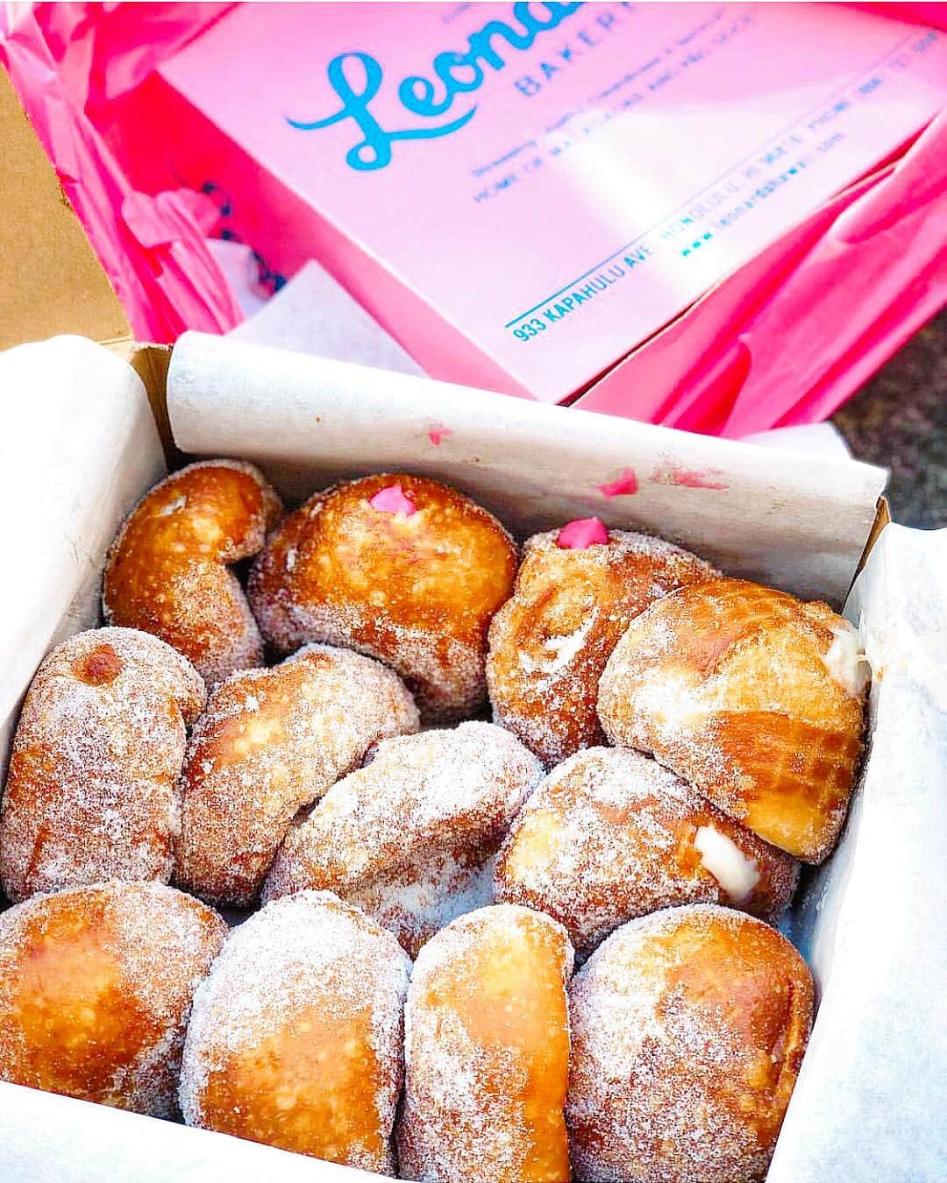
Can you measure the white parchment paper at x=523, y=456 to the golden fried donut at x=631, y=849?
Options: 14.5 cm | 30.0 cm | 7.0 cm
14.5 cm
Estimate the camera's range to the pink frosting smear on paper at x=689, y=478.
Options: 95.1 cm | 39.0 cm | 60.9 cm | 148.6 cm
60.9 cm
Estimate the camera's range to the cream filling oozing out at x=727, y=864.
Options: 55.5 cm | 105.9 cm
55.5 cm
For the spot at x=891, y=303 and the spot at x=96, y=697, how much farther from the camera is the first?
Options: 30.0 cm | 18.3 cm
18.3 cm
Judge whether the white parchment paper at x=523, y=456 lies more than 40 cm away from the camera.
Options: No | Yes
Yes
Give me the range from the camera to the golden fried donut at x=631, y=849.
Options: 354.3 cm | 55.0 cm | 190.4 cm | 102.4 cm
55.0 cm
